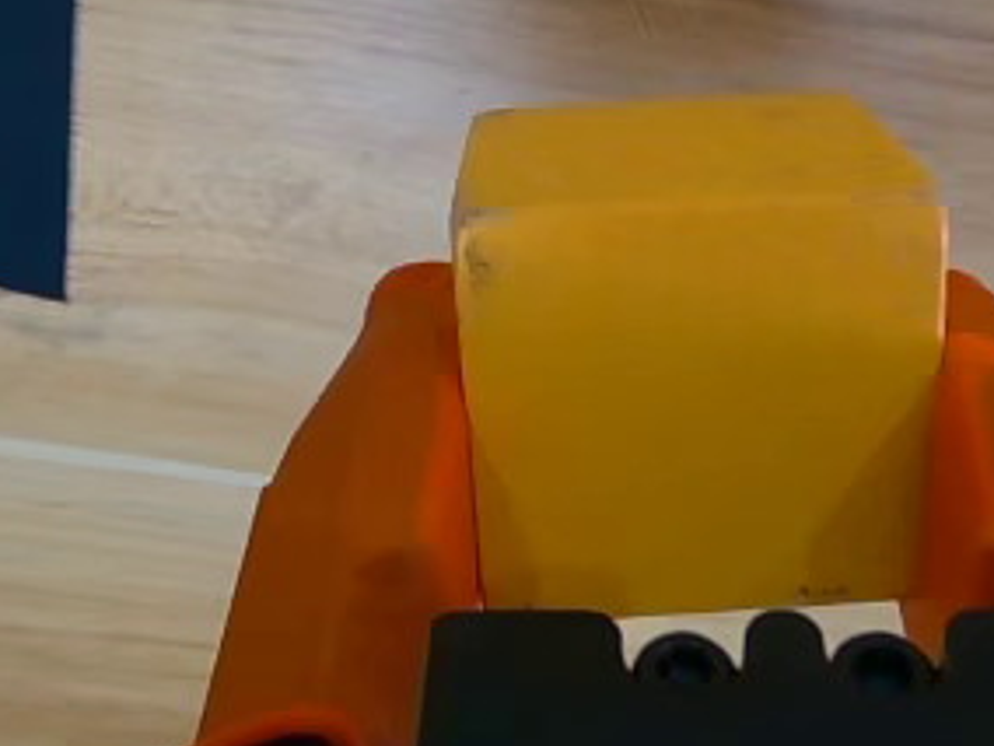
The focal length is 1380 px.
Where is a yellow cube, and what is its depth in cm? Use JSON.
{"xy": [701, 285], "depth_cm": 11.3}
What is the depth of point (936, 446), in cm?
12.0
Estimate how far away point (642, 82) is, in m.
0.211
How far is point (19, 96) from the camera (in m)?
0.211
